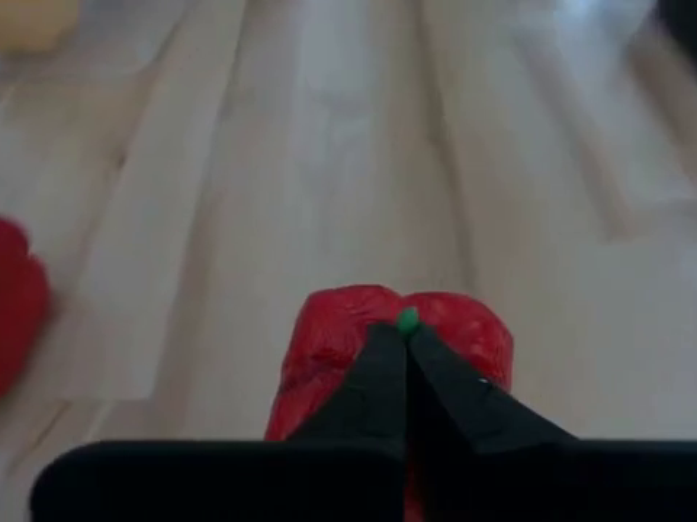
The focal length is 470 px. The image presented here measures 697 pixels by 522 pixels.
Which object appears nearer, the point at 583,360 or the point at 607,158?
the point at 583,360

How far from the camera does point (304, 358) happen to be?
0.384 feet

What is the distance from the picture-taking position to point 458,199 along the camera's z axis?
9.83 inches

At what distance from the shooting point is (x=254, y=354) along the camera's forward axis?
0.198 metres

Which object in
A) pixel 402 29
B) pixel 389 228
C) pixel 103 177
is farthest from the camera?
pixel 402 29

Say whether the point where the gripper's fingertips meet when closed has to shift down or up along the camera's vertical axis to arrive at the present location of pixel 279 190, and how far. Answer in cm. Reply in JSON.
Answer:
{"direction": "up", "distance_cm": 5.7}

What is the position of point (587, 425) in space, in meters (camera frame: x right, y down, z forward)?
(0.092, 0.064, 0.179)

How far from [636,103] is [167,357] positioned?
12.40 inches

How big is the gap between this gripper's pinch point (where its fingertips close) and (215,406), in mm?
106

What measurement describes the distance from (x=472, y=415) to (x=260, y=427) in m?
0.132

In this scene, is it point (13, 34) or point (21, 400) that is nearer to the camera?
point (21, 400)

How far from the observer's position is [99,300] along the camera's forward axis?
0.698ft

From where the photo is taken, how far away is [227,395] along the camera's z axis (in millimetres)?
187

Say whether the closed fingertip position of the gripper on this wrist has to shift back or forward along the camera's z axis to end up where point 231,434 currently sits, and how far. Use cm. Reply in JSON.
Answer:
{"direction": "forward", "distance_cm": 7.0}

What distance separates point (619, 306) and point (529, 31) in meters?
0.241

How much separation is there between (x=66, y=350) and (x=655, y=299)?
0.260 m

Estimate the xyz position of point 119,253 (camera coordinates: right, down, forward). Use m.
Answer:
(-0.110, -0.004, 0.229)

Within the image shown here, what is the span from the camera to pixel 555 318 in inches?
8.15

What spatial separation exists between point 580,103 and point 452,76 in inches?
3.30

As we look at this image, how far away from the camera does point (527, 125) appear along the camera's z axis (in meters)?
0.286

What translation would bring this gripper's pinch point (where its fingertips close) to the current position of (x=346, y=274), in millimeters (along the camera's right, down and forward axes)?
(-14, -13, 112)

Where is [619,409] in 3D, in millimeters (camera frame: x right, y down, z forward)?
(107, 59, 183)

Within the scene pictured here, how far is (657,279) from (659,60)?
0.203 meters

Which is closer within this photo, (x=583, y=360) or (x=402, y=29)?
(x=583, y=360)

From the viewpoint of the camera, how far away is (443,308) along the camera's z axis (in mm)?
127

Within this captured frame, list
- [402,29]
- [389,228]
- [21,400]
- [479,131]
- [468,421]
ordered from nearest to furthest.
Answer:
[468,421] < [21,400] < [389,228] < [479,131] < [402,29]

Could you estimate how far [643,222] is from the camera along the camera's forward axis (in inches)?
9.44
